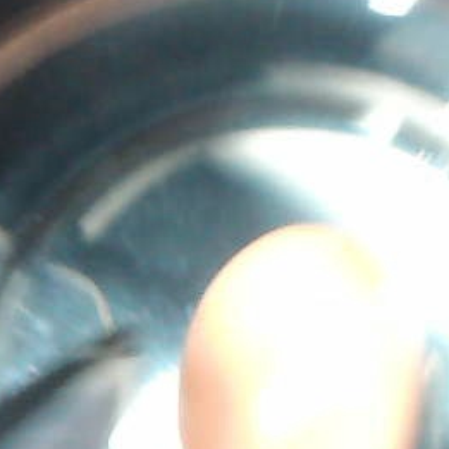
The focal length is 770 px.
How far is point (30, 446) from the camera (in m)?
0.09
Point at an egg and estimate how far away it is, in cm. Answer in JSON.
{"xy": [301, 412], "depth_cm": 15.1}
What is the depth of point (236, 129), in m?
0.20
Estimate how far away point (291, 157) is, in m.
0.20
